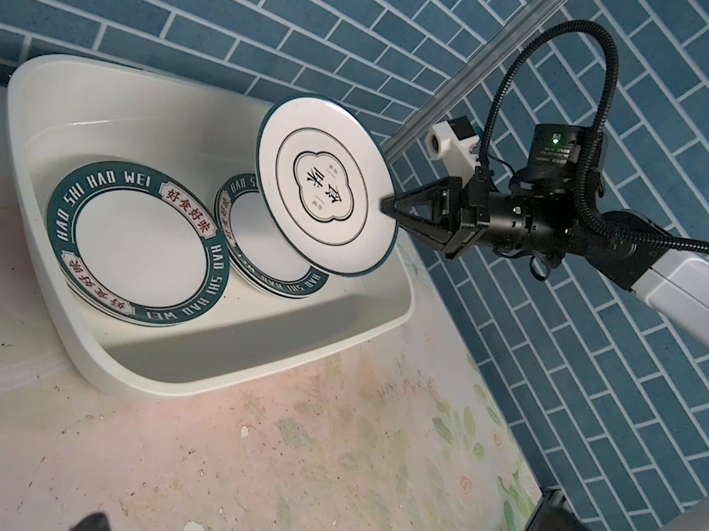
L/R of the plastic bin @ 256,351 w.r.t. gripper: left
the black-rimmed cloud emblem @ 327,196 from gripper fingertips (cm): 35
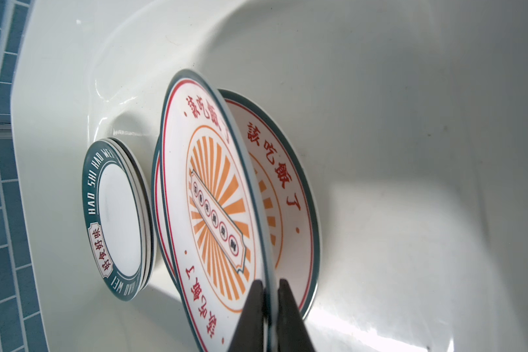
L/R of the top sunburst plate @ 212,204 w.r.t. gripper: left
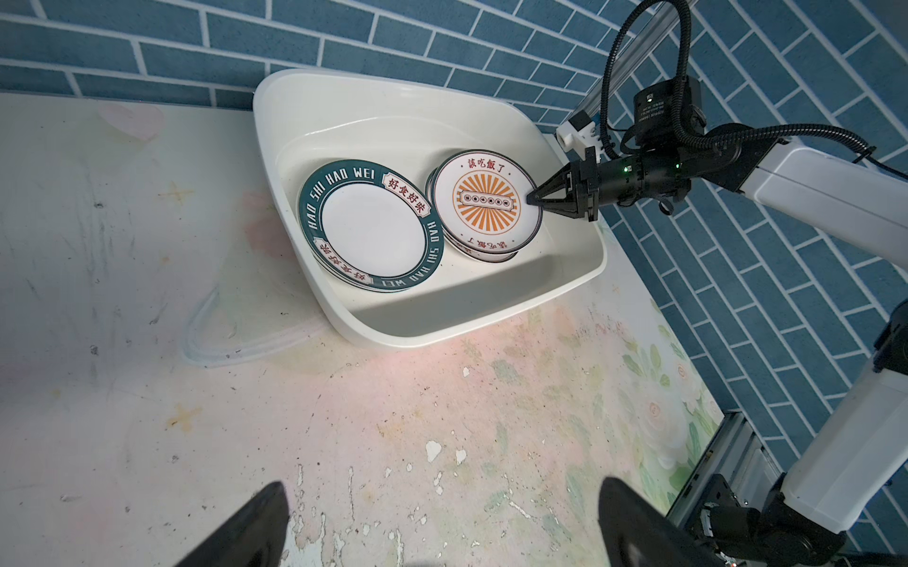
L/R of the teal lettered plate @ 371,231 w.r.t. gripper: left
